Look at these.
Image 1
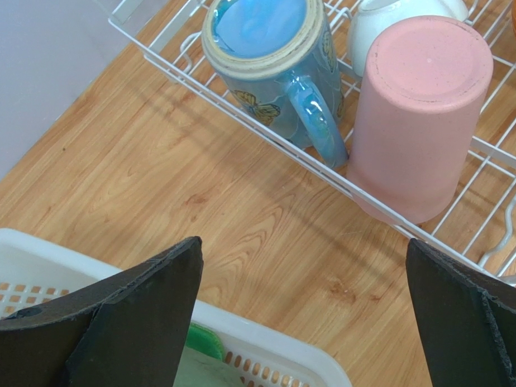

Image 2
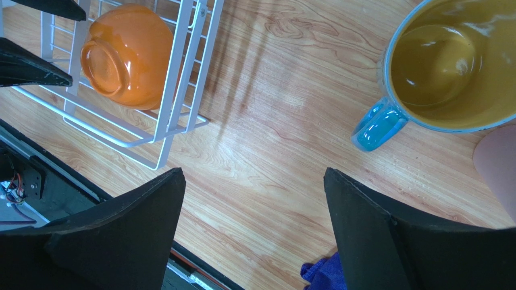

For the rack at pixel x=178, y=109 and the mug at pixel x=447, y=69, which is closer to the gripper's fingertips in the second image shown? the rack
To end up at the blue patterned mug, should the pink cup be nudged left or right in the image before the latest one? left
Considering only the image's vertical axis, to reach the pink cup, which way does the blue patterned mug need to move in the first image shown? down
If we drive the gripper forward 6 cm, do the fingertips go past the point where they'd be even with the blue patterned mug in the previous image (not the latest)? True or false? false
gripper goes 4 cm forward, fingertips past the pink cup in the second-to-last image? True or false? false
